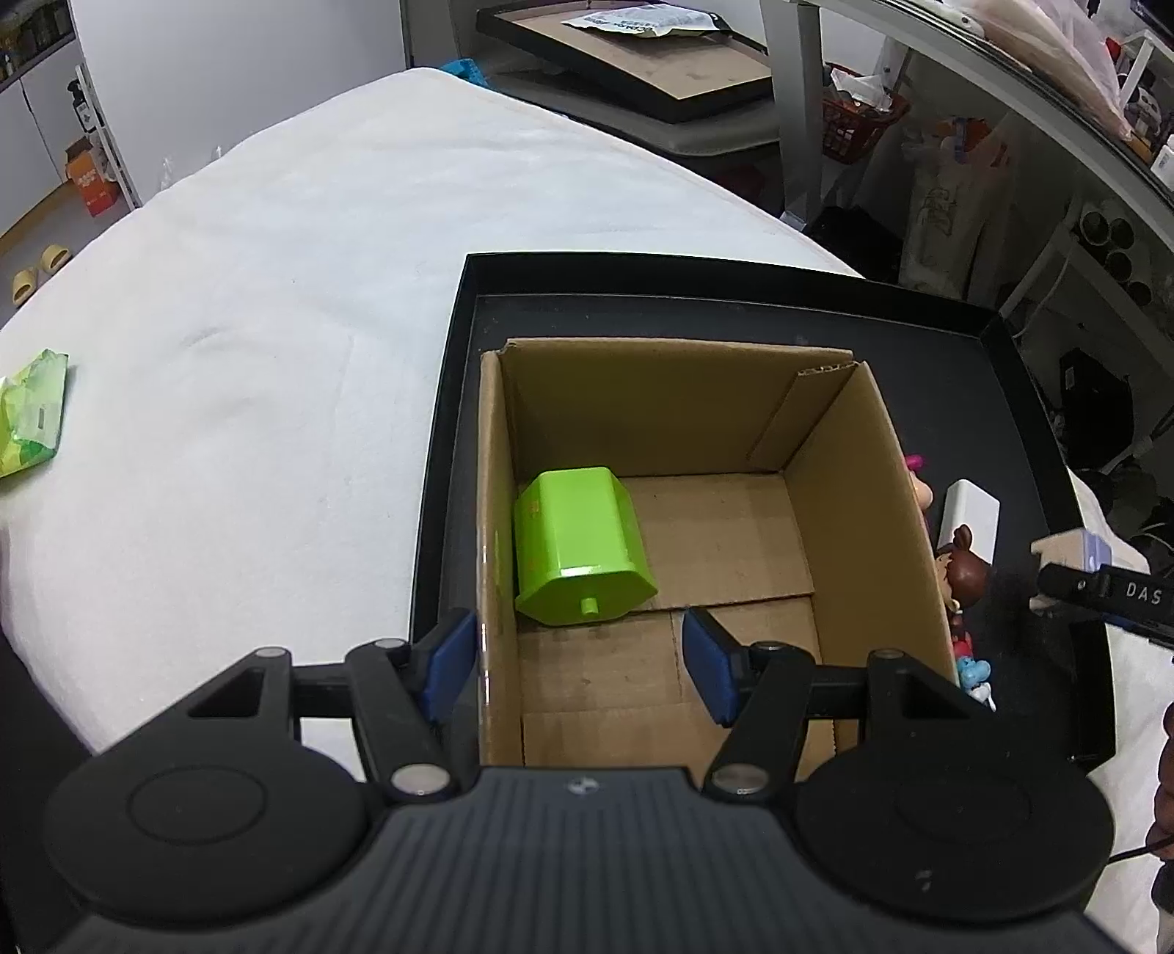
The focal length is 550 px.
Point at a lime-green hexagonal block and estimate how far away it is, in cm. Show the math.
Pixel: (577, 534)
Edge pixels: (574, 468), (588, 621)
Size in the image = √((588 - 574)² + (621 - 468)²) = 154 px
Real size ≈ 6.2 cm
Depth = focal length × real size / size in the image = 550 × 6.2 / 154 = 22.1 cm
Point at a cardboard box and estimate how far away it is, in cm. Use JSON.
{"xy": [760, 465], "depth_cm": 27.6}
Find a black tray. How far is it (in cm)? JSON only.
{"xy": [927, 349], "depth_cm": 35.2}
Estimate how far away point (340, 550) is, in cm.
26.0
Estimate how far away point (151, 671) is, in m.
0.22
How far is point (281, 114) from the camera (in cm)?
111.0
